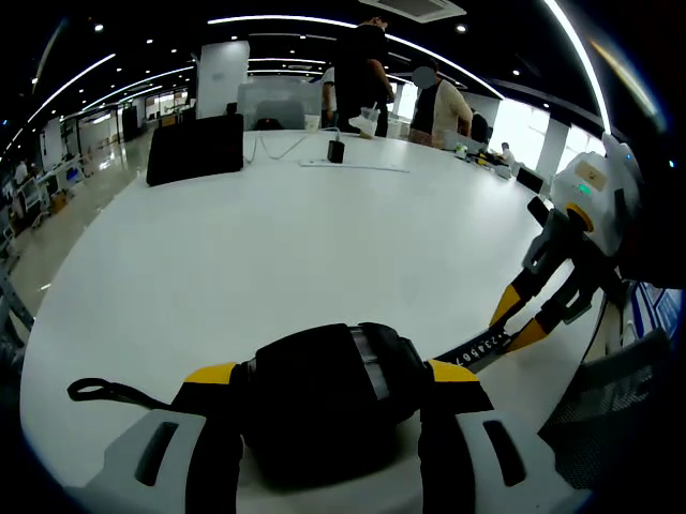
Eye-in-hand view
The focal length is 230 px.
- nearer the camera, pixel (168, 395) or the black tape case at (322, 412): The black tape case at (322, 412)
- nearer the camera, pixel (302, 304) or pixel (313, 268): Pixel (302, 304)
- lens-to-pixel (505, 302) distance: 17.2 cm
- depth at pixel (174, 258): 20.3 cm
